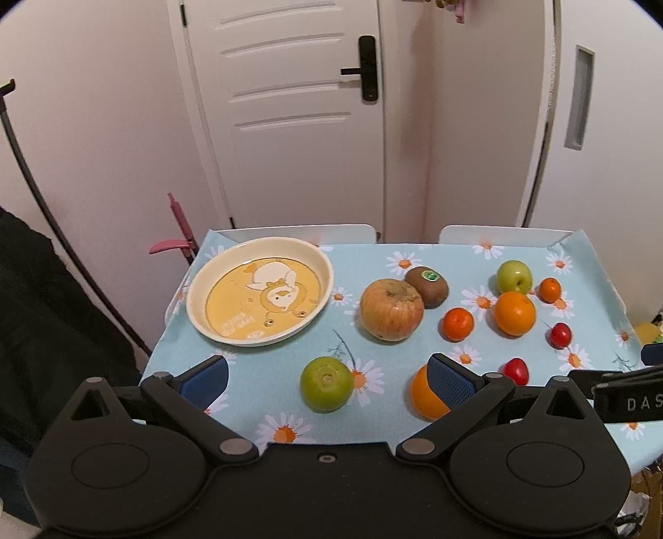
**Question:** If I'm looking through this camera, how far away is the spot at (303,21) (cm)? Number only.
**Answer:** 84.5

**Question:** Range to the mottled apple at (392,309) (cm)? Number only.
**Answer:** 31.9

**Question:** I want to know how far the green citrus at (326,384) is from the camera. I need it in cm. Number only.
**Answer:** 28.0

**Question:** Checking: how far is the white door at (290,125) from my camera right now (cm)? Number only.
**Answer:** 116.6

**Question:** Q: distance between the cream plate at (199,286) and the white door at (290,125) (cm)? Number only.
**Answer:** 100.9

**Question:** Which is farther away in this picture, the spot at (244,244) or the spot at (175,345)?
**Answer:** spot at (244,244)

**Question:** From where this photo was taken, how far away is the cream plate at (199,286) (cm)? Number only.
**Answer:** 42.1

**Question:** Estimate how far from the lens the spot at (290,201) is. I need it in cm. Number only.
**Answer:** 142.9

